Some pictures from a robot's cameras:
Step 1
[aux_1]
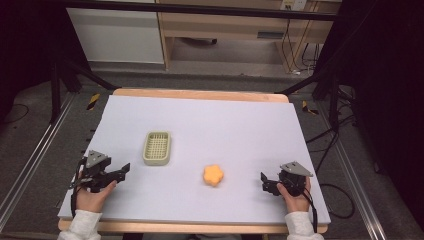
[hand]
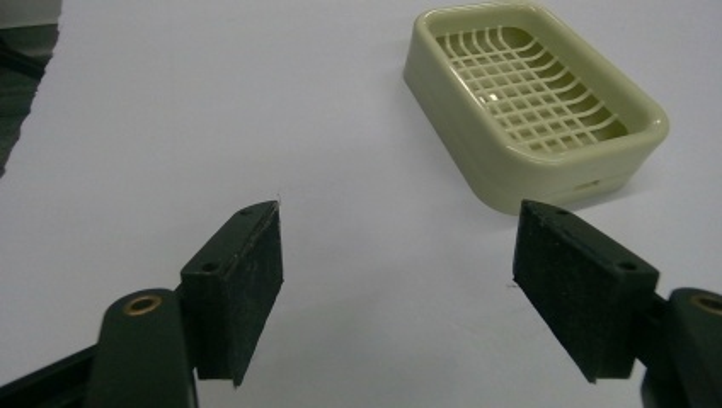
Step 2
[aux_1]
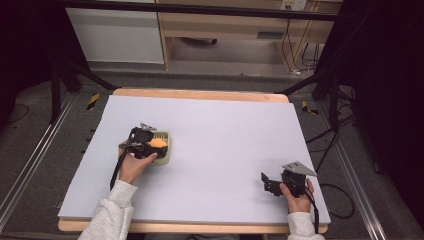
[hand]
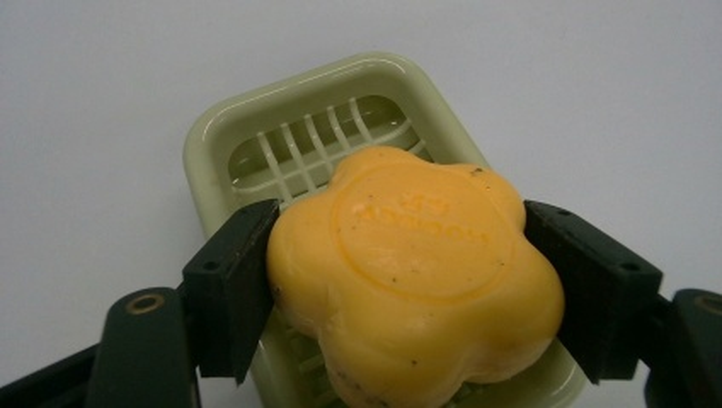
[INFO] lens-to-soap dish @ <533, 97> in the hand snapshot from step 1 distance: 19.4cm
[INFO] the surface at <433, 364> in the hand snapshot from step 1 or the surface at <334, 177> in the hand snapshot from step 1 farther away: the surface at <334, 177> in the hand snapshot from step 1
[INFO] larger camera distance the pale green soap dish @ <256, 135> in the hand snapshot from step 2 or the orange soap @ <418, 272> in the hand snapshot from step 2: the pale green soap dish
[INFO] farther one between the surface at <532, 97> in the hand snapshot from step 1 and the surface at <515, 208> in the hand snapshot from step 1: the surface at <532, 97> in the hand snapshot from step 1
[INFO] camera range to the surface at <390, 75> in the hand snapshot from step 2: 13.1cm
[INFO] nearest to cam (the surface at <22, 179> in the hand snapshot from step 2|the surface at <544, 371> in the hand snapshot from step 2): the surface at <544, 371> in the hand snapshot from step 2
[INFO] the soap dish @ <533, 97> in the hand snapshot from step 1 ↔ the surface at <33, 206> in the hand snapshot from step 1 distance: 24.4cm
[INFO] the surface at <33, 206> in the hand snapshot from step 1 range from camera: 16.0cm
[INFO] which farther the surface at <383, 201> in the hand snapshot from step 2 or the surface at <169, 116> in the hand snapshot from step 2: the surface at <169, 116> in the hand snapshot from step 2
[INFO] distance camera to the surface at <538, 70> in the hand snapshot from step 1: 20.8cm
